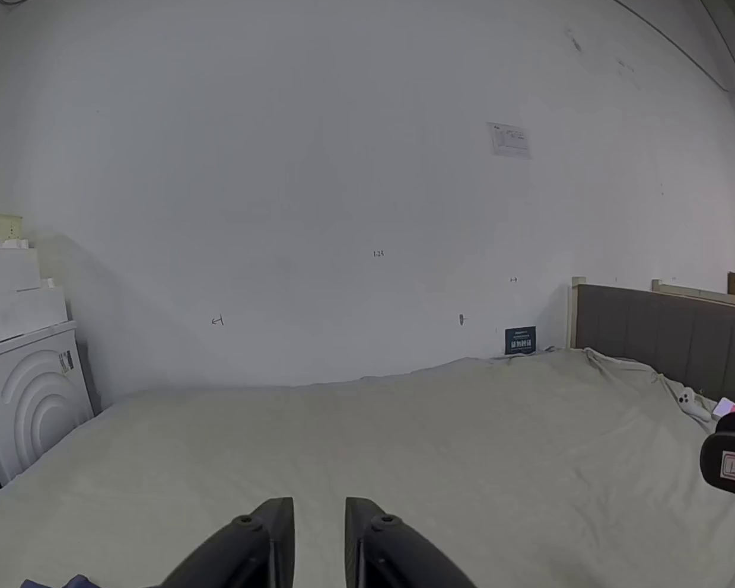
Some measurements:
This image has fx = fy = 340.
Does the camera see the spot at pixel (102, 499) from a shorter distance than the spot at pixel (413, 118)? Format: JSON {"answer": true}
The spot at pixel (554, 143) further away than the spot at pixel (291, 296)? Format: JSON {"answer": true}
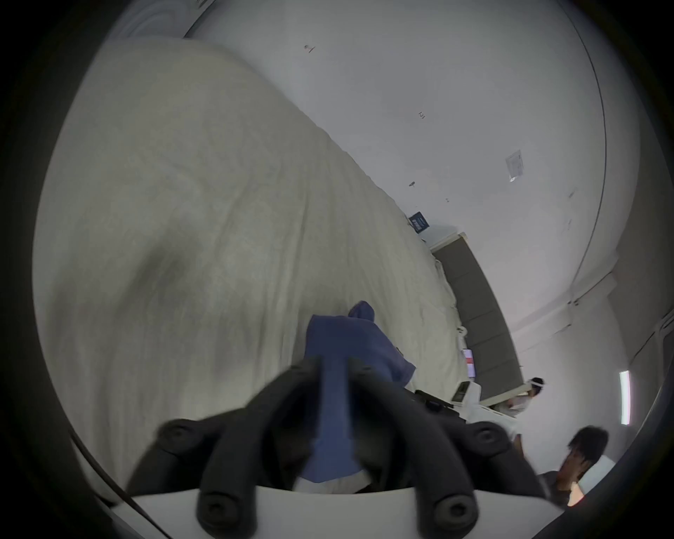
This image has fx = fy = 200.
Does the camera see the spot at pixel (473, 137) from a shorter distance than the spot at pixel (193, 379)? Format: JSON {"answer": false}
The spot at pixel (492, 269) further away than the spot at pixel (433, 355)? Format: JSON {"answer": true}
